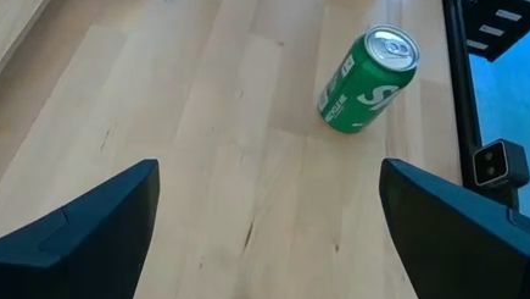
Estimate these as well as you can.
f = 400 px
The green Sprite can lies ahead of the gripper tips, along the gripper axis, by 26 cm.
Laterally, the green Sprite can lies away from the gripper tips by 12 cm to the right.
